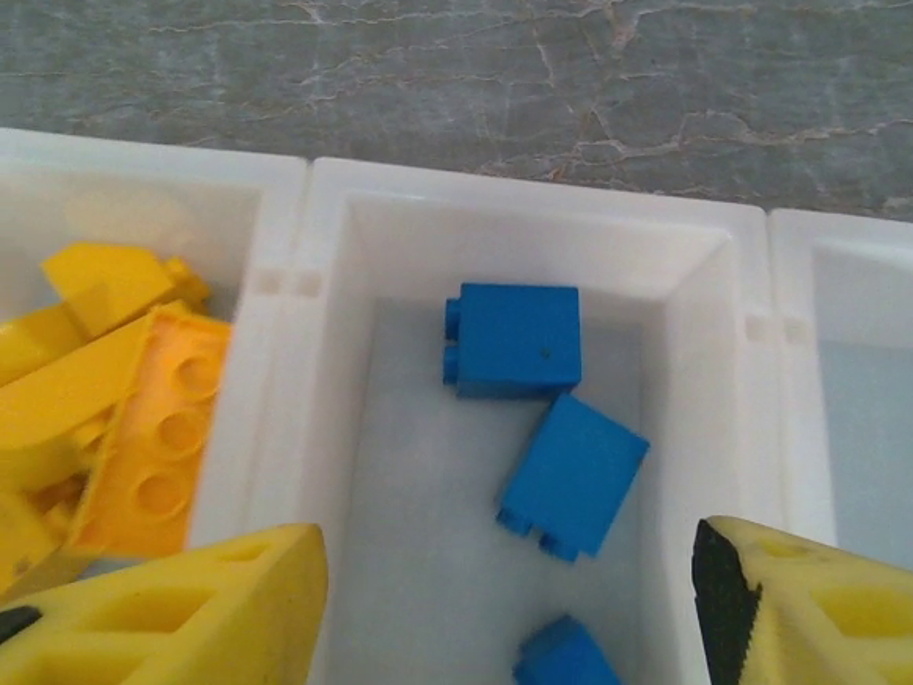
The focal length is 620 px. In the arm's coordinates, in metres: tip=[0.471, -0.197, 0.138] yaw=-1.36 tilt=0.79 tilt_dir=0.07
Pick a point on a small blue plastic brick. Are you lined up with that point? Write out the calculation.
Small blue plastic brick: at (571, 483)
Where the gripper would land, going straight down: (459, 544)
Offset right in the image ≈ 0.030 m
Offset up in the image ≈ 0.017 m
Image right, in the arm's axes = (cos(yaw), sin(yaw)) = (cos(-1.36), sin(-1.36)) = (0.209, -0.978)
Image up, in the arm's axes = (-sin(yaw), cos(yaw)) = (0.978, 0.209)
Move = offset right × image right + offset up × image up = 0.030 × (0.209, -0.978) + 0.017 × (0.978, 0.209) = (0.023, -0.026) m
New position = tip + move = (0.471, -0.197) + (0.023, -0.026) = (0.494, -0.223) m
Distance to move = √(0.023² + (-0.026)²) = 0.035 m
Lined up (within 0.02 m)? 0.035 ≥ 0.02, so no
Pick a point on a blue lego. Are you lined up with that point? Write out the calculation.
Blue lego: at (563, 666)
Where the gripper would land, going straight down: (459, 544)
Offset right in the image ≈ 0.026 m
Offset up in the image ≈ -0.031 m
Image right, in the arm's axes = (cos(yaw), sin(yaw)) = (cos(-1.36), sin(-1.36)) = (0.209, -0.978)
Image up, in the arm's axes = (-sin(yaw), cos(yaw)) = (0.978, 0.209)
Move = offset right × image right + offset up × image up = 0.026 × (0.209, -0.978) + (-0.031) × (0.978, 0.209) = (-0.025, -0.032) m
New position = tip + move = (0.471, -0.197) + (-0.025, -0.032) = (0.446, -0.229) m
Distance to move = √((-0.025)² + (-0.032)²) = 0.041 m
Lined up (within 0.02 m)? 0.041 ≥ 0.02, so no
